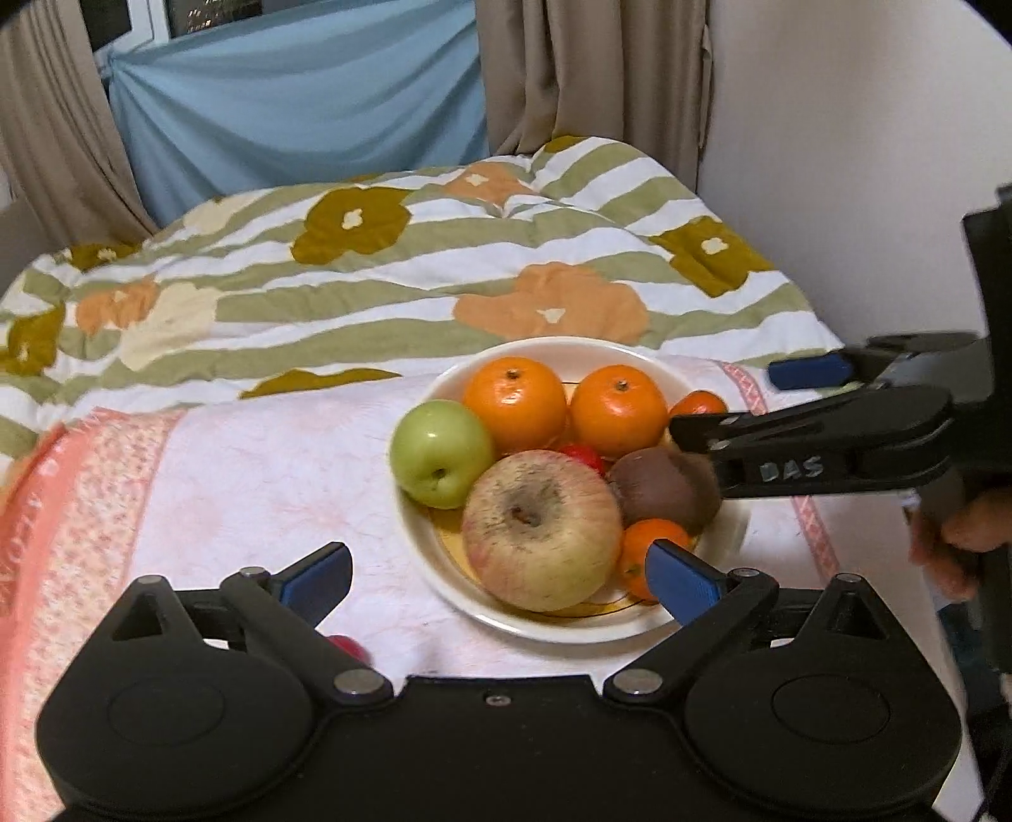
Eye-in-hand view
Query: Edge to edge, how wide is the large apple seen at (541,528) in inches?
Result: 2.7 inches
Query: Would you say the white bowl or the kiwi is farther from the camera?
Result: the white bowl
Query: Depth reading at the green apple seen at (440,453) in inches?
Result: 8.7 inches
